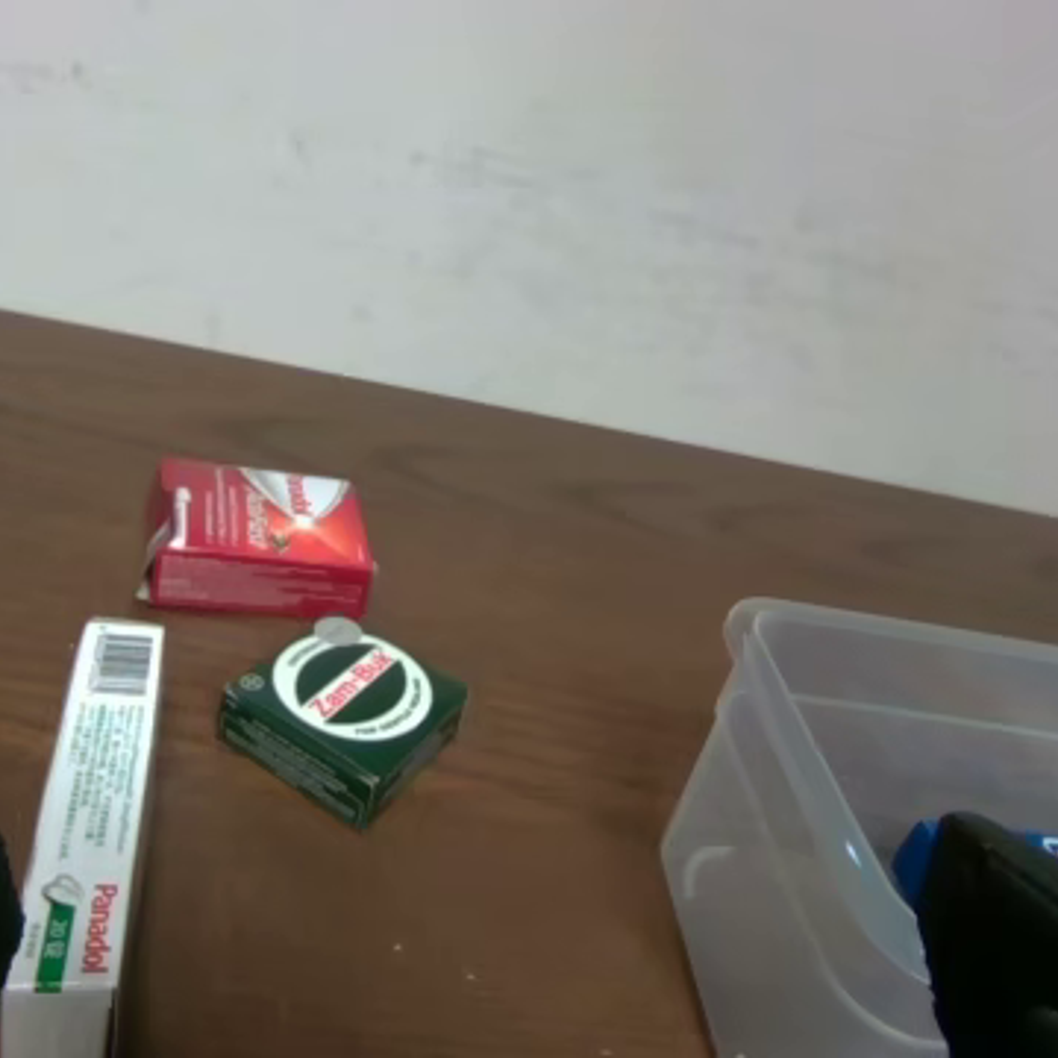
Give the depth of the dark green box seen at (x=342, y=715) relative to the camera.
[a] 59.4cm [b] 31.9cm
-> [b]
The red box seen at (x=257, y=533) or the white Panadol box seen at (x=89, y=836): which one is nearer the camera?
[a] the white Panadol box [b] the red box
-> [a]
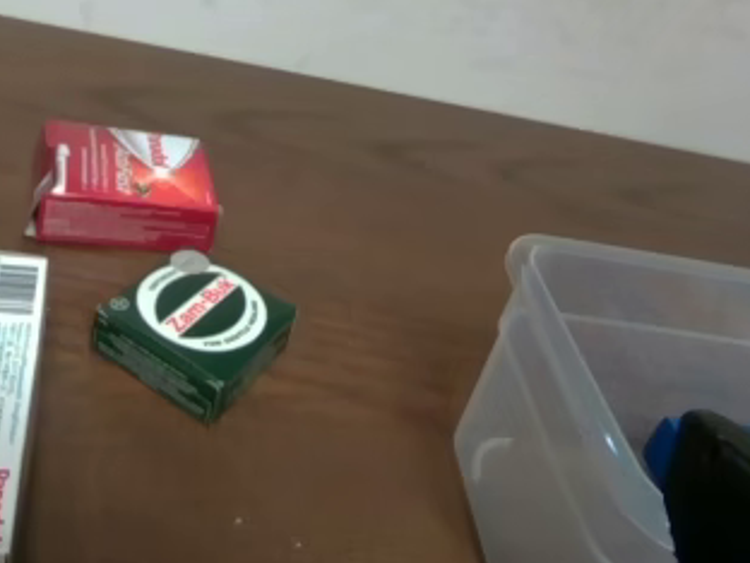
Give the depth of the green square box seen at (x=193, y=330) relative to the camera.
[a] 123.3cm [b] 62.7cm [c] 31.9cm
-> [c]
